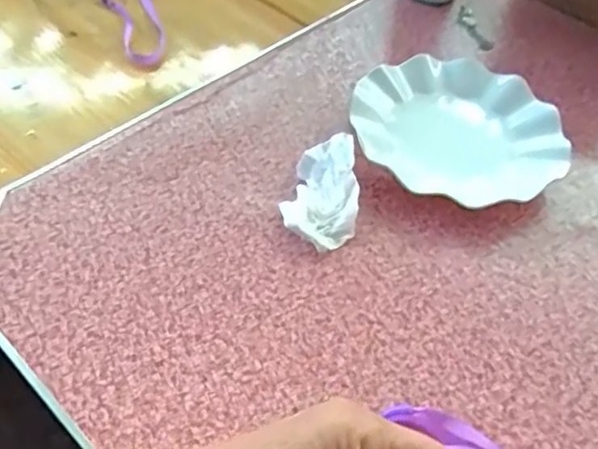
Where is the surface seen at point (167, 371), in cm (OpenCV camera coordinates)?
(-8.5, 9.5, 39.1)

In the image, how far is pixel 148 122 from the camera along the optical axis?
53.4cm

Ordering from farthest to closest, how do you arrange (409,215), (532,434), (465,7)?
(465,7), (409,215), (532,434)

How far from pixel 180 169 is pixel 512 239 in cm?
27.5

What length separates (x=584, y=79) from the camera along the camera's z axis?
61.8 cm

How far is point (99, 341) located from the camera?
401mm

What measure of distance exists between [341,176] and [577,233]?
0.642 feet

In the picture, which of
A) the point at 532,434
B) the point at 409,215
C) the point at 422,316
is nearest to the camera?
the point at 532,434

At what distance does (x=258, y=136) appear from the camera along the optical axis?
20.96 inches

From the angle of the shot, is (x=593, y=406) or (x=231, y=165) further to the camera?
(x=231, y=165)

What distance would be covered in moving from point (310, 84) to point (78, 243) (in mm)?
266

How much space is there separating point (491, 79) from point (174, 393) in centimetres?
41.0

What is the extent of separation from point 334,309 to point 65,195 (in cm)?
23.1

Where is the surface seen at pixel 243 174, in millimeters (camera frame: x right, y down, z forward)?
(-46, -41, 505)

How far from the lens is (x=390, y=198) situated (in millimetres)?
501

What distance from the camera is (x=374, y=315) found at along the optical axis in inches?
16.87

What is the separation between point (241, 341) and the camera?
40.8 cm

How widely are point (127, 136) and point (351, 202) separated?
0.20 metres

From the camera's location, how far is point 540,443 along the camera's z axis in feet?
1.24

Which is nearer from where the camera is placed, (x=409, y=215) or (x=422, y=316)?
(x=422, y=316)

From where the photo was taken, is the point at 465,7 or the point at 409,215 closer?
the point at 409,215

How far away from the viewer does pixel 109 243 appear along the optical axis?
451mm

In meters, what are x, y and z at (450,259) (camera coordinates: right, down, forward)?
(0.116, 0.027, 0.464)
